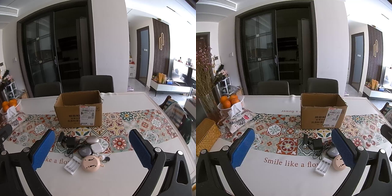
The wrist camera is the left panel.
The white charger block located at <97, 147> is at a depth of 0.355 meters.
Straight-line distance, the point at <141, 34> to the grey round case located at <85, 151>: 4.054 meters.
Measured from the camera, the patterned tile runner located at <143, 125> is 0.490 meters away.
